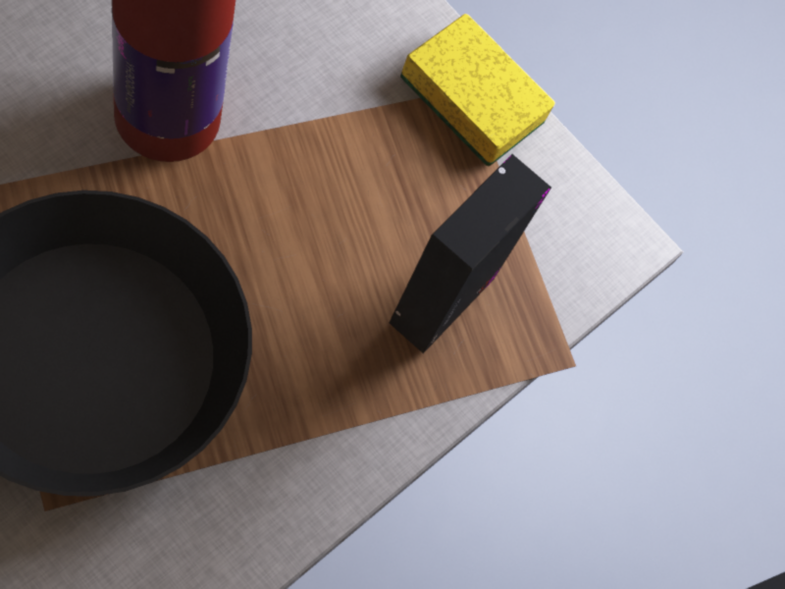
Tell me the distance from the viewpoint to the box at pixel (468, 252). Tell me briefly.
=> Maybe 948 millimetres.
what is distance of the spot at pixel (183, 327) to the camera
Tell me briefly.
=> 1071 millimetres.
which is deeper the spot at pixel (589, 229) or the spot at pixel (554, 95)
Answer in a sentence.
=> I think the spot at pixel (554, 95).
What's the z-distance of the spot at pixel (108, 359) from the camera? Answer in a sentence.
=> It's about 1050 millimetres away.
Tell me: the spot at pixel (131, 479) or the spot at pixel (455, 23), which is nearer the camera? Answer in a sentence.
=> The spot at pixel (131, 479) is in front.
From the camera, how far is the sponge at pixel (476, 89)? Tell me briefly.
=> Estimated at 1164 millimetres.
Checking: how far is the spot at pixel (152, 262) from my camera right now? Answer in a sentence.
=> It's 1086 millimetres away.
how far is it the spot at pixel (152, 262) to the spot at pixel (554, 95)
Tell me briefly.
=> About 1038 millimetres apart.
